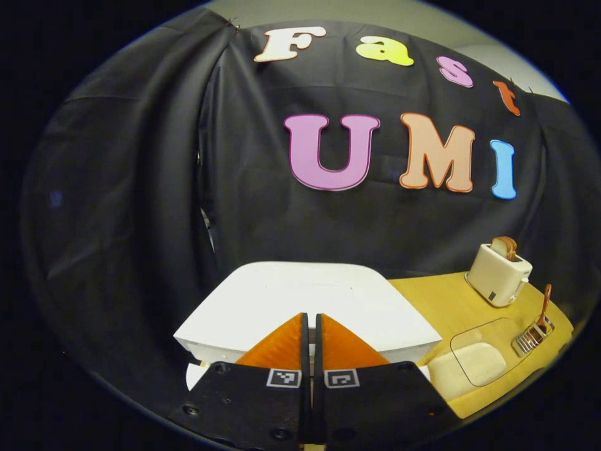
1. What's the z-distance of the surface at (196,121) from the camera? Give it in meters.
Its depth is about 0.480 meters.
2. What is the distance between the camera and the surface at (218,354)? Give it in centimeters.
It's roughly 12.7 centimeters from the lens.
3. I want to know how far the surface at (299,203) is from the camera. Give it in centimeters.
62.5 centimeters, roughly.
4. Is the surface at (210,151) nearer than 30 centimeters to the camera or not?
No
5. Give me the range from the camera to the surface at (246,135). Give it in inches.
Approximately 21.9 inches.
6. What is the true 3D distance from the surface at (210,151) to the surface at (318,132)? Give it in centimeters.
Roughly 34.3 centimeters.
